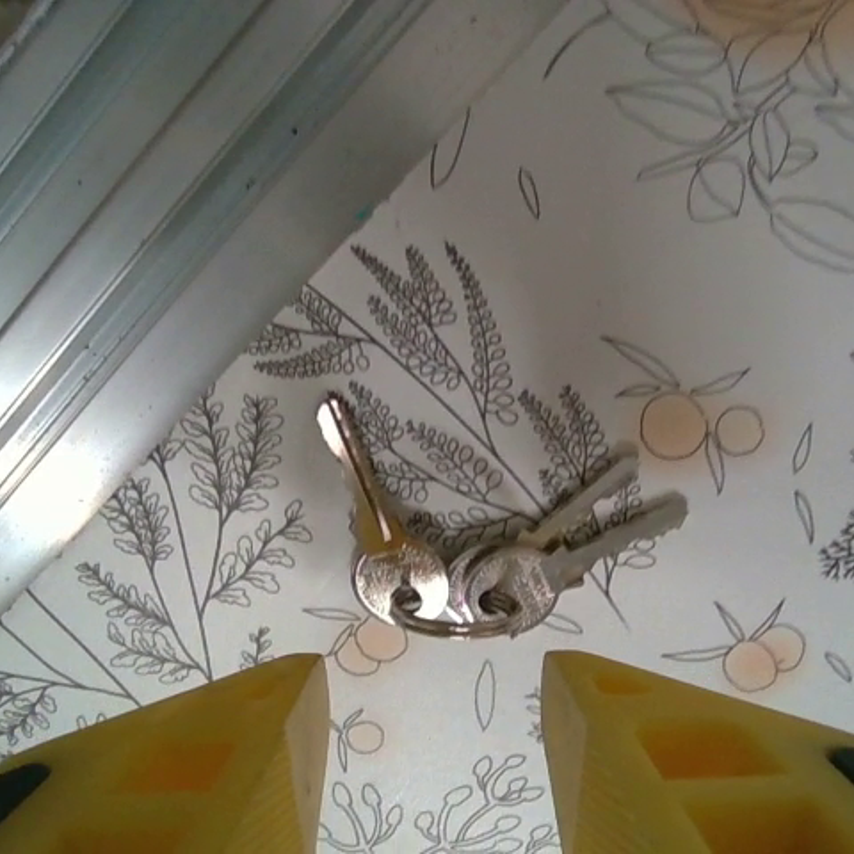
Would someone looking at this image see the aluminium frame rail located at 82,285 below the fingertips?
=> No.
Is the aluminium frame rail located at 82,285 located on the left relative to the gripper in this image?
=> Yes
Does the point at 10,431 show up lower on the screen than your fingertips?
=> No.
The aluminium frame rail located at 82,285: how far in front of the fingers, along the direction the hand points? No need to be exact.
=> 0.04 m in the pointing direction.
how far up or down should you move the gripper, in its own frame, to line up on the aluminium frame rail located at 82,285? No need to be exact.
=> It's 0.04 m up.
